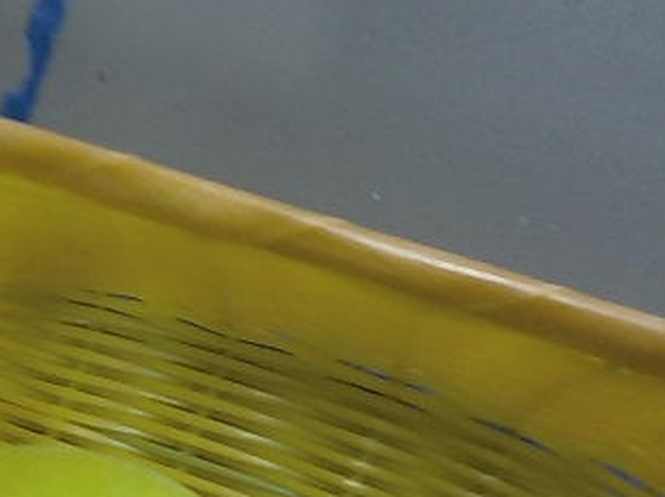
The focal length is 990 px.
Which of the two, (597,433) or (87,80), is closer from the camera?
(597,433)

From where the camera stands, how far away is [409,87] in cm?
27.2

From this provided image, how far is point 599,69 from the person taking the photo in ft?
0.885

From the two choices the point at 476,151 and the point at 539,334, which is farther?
the point at 476,151

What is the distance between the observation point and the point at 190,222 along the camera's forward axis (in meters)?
0.203

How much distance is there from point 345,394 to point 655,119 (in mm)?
106

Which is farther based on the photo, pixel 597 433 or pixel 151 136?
pixel 151 136

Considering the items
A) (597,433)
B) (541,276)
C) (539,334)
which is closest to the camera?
(539,334)

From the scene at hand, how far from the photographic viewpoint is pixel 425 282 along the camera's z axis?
0.650 ft

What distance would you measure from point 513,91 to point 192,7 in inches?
3.53

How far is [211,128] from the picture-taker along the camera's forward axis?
27.4 centimetres

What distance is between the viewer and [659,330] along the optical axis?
0.641 ft

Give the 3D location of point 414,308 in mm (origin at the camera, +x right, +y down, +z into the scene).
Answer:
(17, 12, 208)

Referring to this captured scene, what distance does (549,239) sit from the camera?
267 millimetres

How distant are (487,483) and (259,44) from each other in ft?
0.429

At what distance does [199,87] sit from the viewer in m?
0.275

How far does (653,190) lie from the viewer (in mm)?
266

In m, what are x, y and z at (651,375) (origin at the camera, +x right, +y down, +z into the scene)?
(0.062, 0.025, 0.202)

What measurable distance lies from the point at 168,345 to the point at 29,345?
39mm

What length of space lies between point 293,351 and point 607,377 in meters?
0.080

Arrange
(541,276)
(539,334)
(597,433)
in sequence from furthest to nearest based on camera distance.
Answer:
(541,276) → (597,433) → (539,334)

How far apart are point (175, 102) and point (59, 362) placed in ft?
0.258

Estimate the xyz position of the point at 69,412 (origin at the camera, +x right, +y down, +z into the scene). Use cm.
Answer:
(-7.0, 4.4, 25.9)
